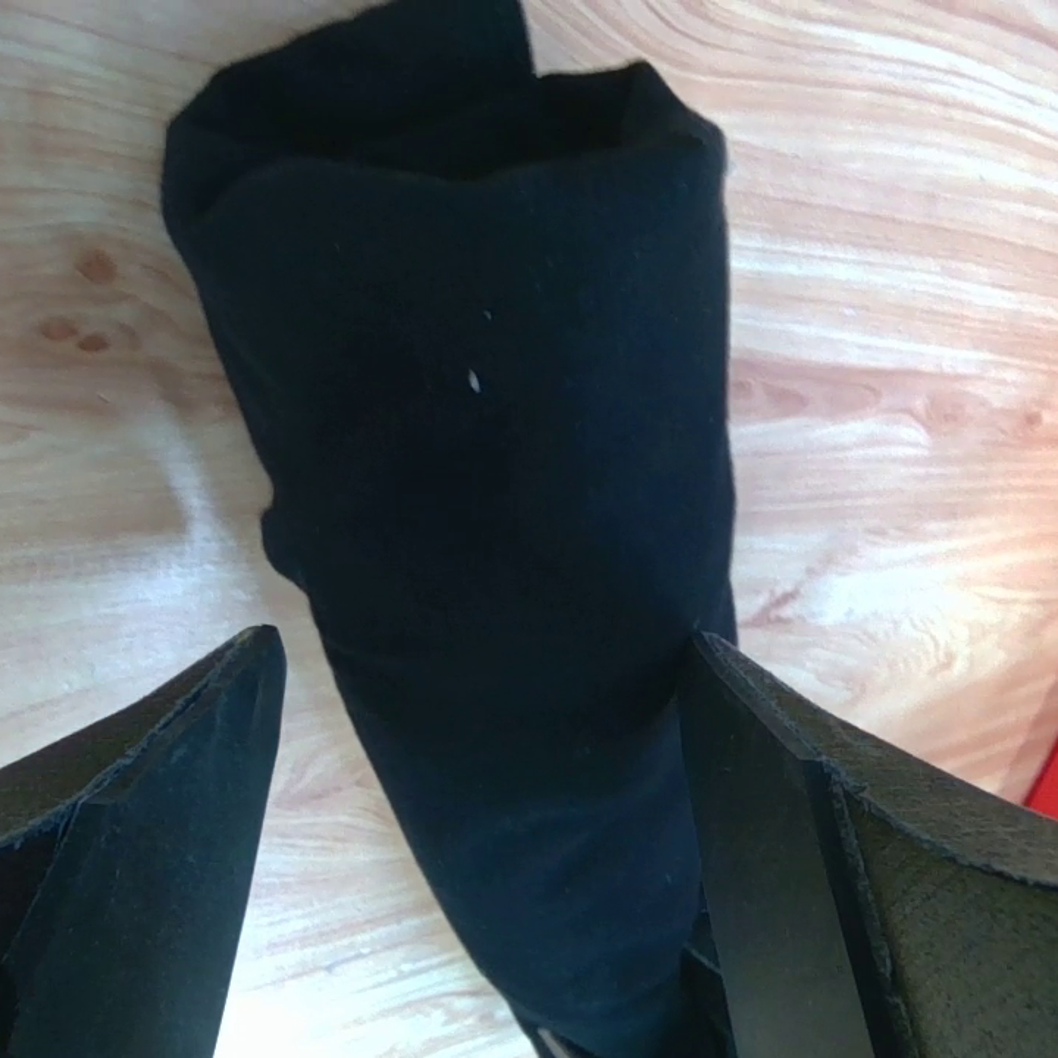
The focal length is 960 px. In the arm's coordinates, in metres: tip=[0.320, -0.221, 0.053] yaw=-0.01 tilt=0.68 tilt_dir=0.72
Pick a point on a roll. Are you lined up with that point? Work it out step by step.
Roll: pixel (481, 375)
Spot straight below the gripper: (480, 659)
Offset right in the picture ~ -0.004 m
Offset up in the picture ~ 0.048 m
Picture right, in the arm's axes = (cos(yaw), sin(yaw)) = (cos(-0.01), sin(-0.01)) = (1.000, -0.010)
Picture up, in the arm's axes = (-sin(yaw), cos(yaw)) = (0.010, 1.000)
Move = offset right * picture right + offset up * picture up = -0.004 * (1.000, -0.010) + 0.048 * (0.010, 1.000) = (-0.004, 0.048) m
Goal = tip + move = (0.320, -0.221) + (-0.004, 0.048) = (0.316, -0.173) m
Distance to move = sqrt((-0.004)**2 + 0.048**2) = 0.048 m
Lined up (within 0.02 m)? 0.048 >= 0.02, so no
